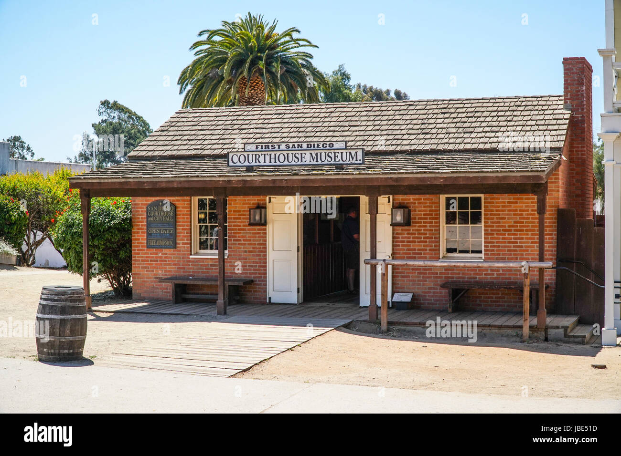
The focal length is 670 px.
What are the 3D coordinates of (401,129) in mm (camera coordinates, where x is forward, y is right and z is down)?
(13930, 1890, -2039)

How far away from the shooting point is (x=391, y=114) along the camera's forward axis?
14.8 m

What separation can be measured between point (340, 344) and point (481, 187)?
11.6 ft

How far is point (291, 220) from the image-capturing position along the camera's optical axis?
1348 centimetres

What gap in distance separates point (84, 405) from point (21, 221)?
18.8 m

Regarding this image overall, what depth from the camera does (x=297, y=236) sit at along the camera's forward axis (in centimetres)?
1344

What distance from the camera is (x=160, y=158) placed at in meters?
14.6

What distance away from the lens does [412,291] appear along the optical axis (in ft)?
42.1

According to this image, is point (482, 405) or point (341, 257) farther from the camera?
point (341, 257)

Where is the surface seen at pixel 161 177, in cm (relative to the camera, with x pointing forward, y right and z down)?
(1223, -272, -92)

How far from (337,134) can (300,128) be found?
0.97 m

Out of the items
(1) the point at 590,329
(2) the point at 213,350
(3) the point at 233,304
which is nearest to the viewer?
(2) the point at 213,350

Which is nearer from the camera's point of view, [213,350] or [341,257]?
[213,350]

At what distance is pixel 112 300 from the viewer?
48.1ft

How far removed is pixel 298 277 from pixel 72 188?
4683 mm

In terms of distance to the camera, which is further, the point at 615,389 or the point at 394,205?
the point at 394,205

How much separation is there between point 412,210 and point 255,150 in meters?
3.17

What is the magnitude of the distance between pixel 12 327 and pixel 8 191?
14283 millimetres

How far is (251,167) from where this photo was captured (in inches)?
490

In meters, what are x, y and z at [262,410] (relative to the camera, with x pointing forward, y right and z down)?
(6.16, -0.44, 1.68)

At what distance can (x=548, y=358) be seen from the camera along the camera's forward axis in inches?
363

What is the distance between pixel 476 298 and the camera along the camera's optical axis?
12.5 meters
